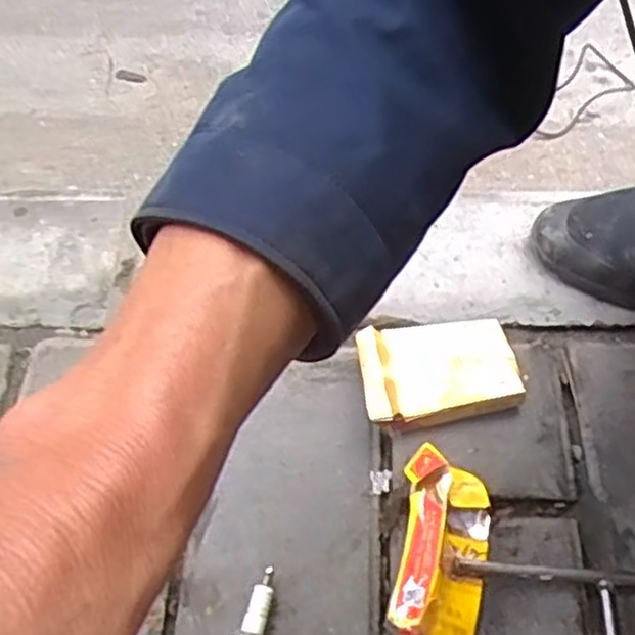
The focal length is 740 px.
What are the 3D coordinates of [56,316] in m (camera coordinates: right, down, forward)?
(-0.190, -0.001, 0.560)

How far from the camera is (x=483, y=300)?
544 mm

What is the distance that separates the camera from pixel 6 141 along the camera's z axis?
35.43 inches

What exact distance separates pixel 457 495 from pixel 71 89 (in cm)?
74.3

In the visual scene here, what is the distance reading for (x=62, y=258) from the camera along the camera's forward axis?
1.911 feet

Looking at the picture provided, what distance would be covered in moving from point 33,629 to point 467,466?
36.6 centimetres

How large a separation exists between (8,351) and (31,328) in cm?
2.2

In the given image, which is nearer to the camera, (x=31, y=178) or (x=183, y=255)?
(x=183, y=255)

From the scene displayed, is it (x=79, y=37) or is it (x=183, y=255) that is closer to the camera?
(x=183, y=255)

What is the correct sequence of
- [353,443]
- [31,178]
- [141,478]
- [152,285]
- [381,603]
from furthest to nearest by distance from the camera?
[31,178]
[353,443]
[381,603]
[152,285]
[141,478]

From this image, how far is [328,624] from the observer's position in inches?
17.32

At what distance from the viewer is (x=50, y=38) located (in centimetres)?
99.9

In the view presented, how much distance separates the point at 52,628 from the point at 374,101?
0.164m

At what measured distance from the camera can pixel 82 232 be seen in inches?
23.28

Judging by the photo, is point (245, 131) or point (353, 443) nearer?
point (245, 131)

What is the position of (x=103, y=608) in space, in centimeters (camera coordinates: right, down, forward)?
(-4.5, 6.2, 16.4)

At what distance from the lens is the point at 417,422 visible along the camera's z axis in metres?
0.487

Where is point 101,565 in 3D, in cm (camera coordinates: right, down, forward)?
(-4.6, 5.4, 16.7)

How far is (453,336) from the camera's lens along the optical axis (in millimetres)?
513

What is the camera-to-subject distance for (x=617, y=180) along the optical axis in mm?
828

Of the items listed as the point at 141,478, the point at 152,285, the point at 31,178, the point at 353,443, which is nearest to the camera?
the point at 141,478

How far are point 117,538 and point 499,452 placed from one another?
356mm

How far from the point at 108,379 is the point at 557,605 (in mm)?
347
